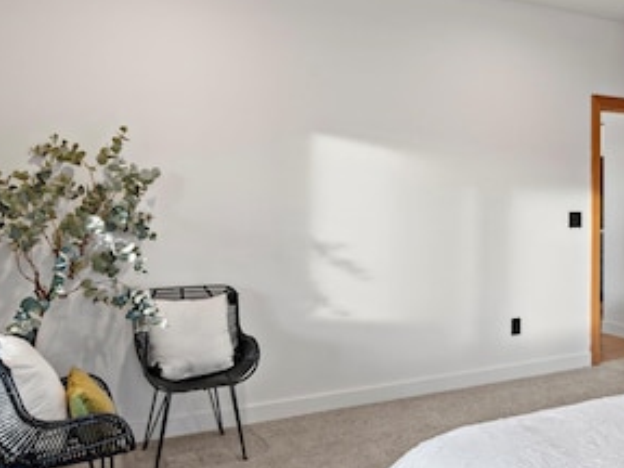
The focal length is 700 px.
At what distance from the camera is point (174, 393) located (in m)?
3.57

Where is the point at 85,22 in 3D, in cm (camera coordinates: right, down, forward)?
(-111, -107, 362)

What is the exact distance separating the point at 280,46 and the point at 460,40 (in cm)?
129

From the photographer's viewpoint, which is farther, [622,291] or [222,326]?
[622,291]

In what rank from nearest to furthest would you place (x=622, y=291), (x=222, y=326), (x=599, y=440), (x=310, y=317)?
1. (x=599, y=440)
2. (x=222, y=326)
3. (x=310, y=317)
4. (x=622, y=291)

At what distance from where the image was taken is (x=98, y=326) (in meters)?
3.69

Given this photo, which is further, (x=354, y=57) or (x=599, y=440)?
(x=354, y=57)

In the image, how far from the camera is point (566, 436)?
6.49 ft

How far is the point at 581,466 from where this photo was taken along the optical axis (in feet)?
5.78

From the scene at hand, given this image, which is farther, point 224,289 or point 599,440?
point 224,289

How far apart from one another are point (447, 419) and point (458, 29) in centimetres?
249

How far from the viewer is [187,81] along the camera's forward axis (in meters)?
3.82

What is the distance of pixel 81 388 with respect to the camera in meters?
2.95

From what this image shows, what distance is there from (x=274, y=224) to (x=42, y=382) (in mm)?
1740

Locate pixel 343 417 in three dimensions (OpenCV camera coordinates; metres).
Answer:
(0.20, 1.04, 4.07)

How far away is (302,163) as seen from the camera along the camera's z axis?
410 cm

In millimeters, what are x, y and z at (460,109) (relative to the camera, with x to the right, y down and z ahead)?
(1000, -836, 4535)

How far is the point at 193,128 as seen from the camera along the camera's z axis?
151 inches

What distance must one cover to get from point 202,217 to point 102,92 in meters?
0.81

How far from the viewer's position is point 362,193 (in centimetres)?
428

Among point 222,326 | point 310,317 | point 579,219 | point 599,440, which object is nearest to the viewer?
point 599,440

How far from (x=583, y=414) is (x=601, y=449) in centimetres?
30

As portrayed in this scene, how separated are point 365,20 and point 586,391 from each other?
9.09ft
